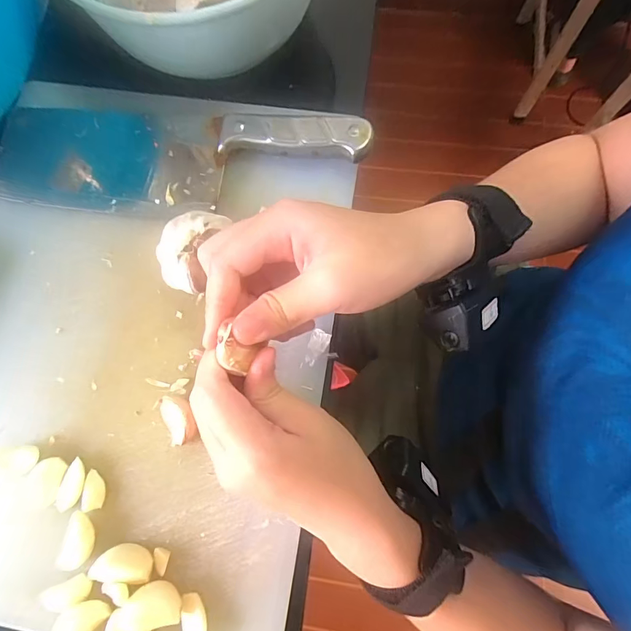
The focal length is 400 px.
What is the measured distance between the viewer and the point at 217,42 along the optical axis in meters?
0.278

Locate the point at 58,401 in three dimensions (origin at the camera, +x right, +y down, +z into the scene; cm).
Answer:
(-16.9, 5.7, 25.1)

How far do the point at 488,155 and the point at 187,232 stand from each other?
1239 mm

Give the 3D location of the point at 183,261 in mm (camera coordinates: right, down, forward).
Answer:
(-81, -33, 240)

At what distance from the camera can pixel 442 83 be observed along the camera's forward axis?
136.1cm

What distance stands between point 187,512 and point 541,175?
1.004 ft

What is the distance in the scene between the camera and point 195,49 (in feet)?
0.918

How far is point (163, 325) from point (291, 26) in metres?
0.249

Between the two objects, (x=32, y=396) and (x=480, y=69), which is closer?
(x=32, y=396)

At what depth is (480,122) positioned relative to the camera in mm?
1296

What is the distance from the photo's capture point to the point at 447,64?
134.2 centimetres

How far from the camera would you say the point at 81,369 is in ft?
0.843

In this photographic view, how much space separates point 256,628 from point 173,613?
47mm

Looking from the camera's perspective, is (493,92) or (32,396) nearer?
(32,396)

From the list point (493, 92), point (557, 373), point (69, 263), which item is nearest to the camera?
point (557, 373)

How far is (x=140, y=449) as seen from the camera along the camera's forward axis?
0.243 meters

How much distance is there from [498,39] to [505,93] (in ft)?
0.530

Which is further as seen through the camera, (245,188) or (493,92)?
(493,92)

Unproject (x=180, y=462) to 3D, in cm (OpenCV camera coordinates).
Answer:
(-8.5, 9.2, 24.1)

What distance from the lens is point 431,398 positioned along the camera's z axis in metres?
0.420

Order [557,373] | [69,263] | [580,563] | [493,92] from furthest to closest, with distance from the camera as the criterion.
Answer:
[493,92]
[69,263]
[557,373]
[580,563]

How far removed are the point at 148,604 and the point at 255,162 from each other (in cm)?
28.8

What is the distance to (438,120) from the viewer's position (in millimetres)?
1348
